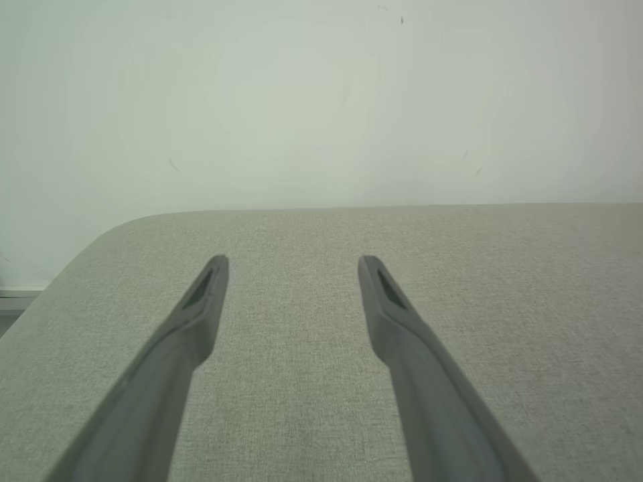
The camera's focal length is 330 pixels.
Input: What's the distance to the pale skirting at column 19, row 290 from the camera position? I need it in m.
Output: 0.654 m.
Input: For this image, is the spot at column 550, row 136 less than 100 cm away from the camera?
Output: yes
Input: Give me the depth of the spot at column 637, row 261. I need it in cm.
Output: About 35.4 cm.
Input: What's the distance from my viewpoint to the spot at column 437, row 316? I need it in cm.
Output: That's 27.4 cm.
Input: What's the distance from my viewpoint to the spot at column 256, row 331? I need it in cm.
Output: Somewhere near 25.8 cm.
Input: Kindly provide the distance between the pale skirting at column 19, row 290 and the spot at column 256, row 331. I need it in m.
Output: It comes to 0.738 m.
